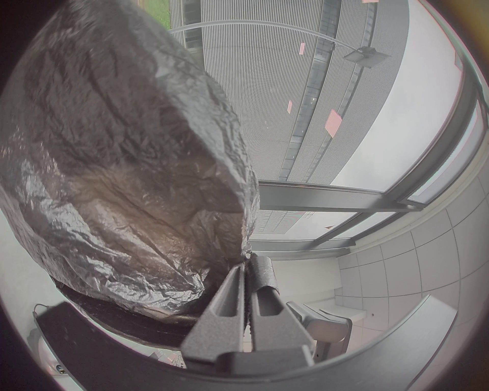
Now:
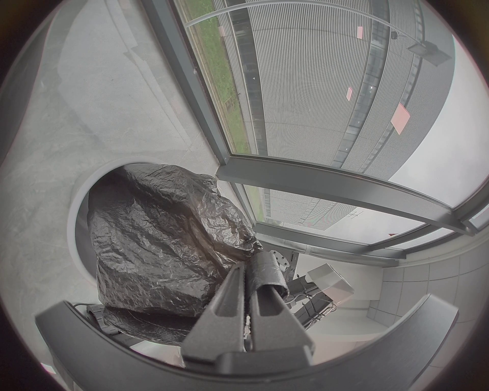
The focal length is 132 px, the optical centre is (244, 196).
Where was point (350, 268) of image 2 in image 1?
[303, 265]
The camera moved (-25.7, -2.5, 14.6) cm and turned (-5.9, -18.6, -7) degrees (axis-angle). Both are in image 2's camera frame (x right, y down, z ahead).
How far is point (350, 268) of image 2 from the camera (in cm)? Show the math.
Same point in image 1: (303, 265)
Lens distortion: too large to triangulate
Estimated depth ≈ 180.3 cm
